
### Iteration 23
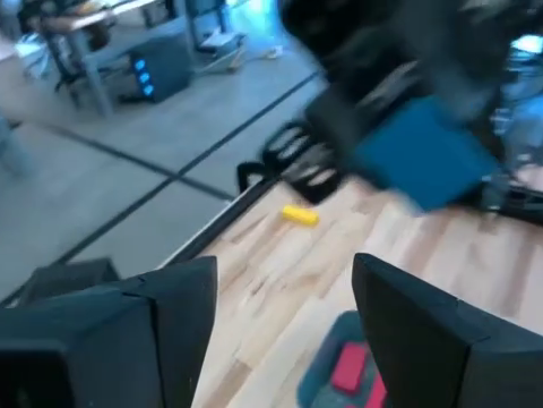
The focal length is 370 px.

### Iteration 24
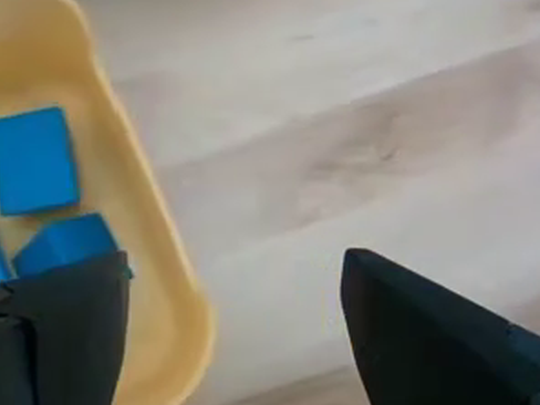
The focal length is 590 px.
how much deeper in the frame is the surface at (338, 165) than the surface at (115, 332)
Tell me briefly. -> Approximately 16.8 cm.
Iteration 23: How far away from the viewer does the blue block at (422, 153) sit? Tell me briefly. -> The blue block at (422, 153) sits about 14.1 cm away.
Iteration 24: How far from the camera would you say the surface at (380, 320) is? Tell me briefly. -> Depth: 9.2 cm.
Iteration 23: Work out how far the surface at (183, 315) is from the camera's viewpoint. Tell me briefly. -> Its depth is about 7.4 cm.
